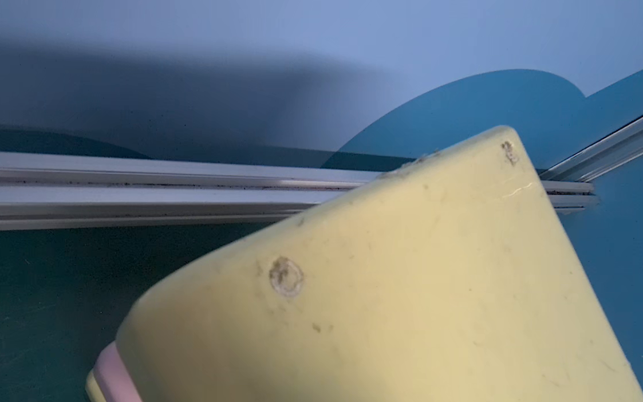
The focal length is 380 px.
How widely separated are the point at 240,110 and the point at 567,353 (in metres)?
0.24

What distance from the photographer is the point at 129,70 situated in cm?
23.2

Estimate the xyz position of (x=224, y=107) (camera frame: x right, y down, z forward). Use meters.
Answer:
(-0.072, -0.062, 0.286)

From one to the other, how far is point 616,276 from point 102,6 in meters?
0.70

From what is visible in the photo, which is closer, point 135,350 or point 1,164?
point 135,350

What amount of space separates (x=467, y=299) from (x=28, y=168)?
219mm

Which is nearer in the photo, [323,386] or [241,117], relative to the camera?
[323,386]

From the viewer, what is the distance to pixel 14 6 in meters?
0.18

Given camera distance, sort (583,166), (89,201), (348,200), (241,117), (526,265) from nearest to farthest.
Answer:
(348,200)
(526,265)
(89,201)
(241,117)
(583,166)

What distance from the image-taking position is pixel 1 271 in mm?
234

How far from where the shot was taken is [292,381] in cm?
8.7

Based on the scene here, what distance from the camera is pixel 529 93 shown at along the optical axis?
409 millimetres

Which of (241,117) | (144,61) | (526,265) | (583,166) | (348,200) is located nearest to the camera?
(348,200)

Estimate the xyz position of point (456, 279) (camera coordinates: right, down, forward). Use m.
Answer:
(0.046, 0.026, 0.136)

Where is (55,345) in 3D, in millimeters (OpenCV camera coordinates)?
(-182, 92, 233)

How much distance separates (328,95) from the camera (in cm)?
31.2

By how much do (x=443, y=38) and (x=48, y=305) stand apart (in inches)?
12.91

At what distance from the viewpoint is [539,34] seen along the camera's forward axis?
33.3cm

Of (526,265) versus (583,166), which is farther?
(583,166)

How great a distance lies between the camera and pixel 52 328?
236 millimetres

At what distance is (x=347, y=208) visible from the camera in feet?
0.39

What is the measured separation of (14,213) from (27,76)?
76 millimetres

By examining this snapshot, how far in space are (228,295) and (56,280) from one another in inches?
9.22
